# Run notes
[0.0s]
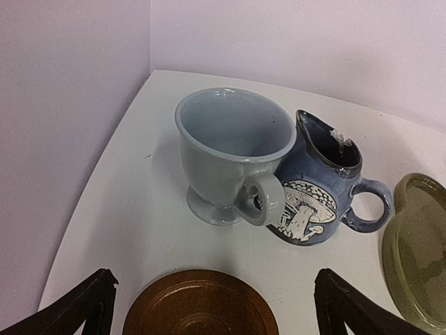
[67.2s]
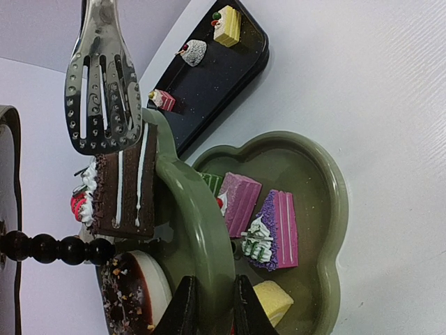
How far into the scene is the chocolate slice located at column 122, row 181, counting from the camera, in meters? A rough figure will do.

0.12 m

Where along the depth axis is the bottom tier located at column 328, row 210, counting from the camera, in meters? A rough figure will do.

0.19 m

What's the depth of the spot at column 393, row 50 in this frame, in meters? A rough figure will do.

0.16 m

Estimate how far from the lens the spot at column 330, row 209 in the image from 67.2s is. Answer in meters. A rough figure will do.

0.18 m

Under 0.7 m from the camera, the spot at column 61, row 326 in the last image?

yes

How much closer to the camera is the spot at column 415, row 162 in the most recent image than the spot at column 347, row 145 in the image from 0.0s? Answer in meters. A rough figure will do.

0.05 m

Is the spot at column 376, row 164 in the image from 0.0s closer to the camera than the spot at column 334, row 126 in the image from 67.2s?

no

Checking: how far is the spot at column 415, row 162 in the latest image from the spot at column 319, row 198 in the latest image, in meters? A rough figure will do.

0.09 m

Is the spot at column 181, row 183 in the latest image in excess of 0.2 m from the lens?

no

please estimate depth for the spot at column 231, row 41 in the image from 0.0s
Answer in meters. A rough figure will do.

0.39 m

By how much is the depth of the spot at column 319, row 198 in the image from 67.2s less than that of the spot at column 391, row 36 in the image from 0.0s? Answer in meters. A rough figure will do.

0.14 m

